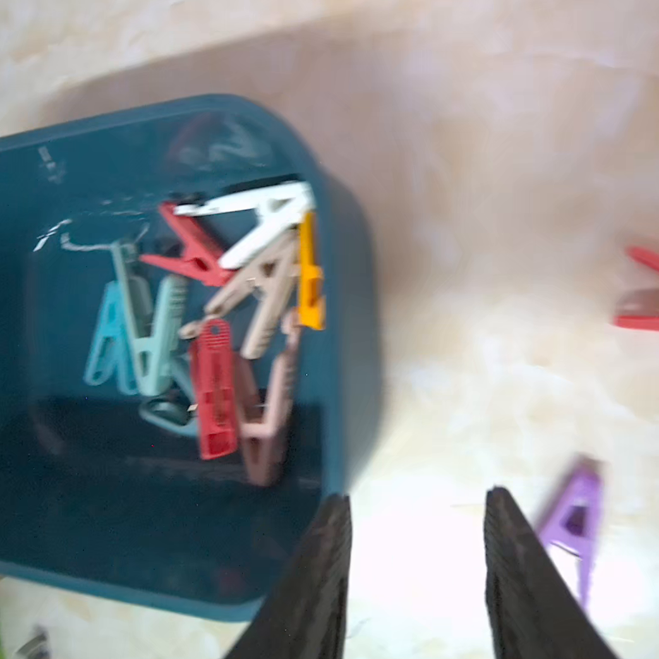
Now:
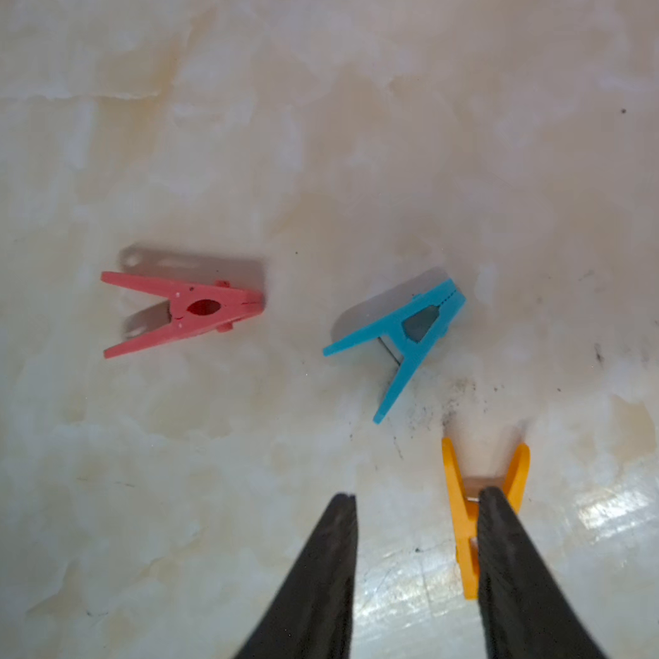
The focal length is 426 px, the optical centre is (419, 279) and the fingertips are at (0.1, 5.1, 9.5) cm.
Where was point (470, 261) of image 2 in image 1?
out of view
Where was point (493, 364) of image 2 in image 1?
out of view
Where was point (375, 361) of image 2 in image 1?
out of view
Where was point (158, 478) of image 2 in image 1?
[612, 446]
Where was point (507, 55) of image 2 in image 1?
out of view
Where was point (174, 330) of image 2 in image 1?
out of view
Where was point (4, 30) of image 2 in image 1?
out of view
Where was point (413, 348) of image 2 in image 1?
out of view
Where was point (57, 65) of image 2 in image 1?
[611, 33]
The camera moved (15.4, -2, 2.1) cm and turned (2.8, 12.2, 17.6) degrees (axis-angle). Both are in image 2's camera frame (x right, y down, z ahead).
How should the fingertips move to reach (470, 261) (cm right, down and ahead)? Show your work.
Match in image 1: out of view, so can't triangulate
Depth by eye ≈ 15.1 cm
Right of the camera = (x − centre x) × depth / focal length = (470 − 419) × 15.1 / 426 = 1.8 cm
Down from the camera = (y − centre y) × depth / focal length = (261 − 279) × 15.1 / 426 = -0.6 cm
From the fingertips = (right, down, depth) − fingertips = (1.8, -0.6, 15.1) − (0.1, 5.1, 9.5) = (1.7, -5.7, 5.6) cm
Is that point where the fingertips would close? no
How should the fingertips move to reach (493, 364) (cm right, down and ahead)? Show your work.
Match in image 1: out of view, so can't triangulate
Depth by eye ≈ 14.9 cm
Right of the camera ≈ 2.6 cm
Down from the camera ≈ 2.8 cm
From the fingertips = (right, down, depth) − fingertips = (2.6, 2.8, 14.9) − (0.1, 5.1, 9.5) = (2.5, -2.3, 5.4) cm
Is that point where the fingertips would close? no
